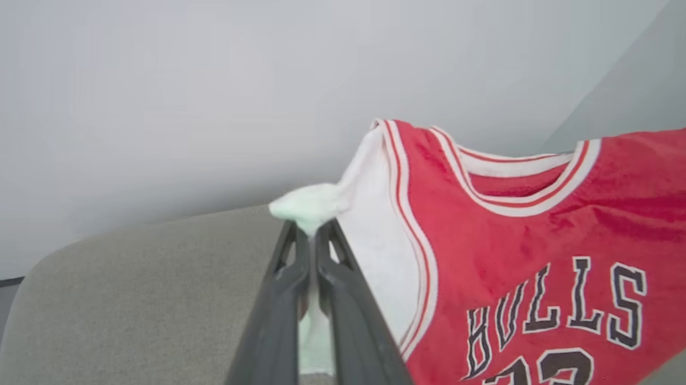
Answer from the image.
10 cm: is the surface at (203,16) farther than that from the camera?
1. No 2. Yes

2.

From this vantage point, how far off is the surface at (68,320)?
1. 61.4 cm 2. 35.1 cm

2.

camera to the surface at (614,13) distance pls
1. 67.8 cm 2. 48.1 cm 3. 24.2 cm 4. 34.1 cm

2.

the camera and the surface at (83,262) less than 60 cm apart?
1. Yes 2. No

1.

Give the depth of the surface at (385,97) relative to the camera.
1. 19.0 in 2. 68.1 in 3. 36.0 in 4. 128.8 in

1.

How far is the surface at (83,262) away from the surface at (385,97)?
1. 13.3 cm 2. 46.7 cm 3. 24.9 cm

2.

